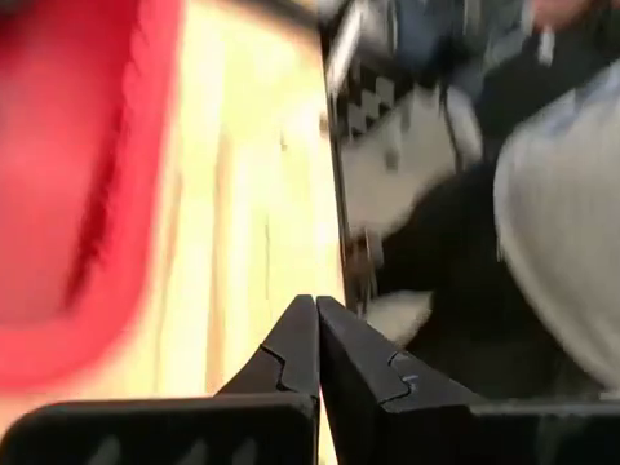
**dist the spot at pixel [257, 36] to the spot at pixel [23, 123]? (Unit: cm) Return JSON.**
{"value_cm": 41.0}

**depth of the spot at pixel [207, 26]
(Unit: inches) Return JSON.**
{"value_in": 24.2}

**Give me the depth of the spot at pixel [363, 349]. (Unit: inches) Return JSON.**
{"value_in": 3.0}

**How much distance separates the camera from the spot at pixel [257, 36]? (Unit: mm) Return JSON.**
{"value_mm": 673}

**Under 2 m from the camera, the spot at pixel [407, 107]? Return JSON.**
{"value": true}

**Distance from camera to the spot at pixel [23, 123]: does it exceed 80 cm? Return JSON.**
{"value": false}

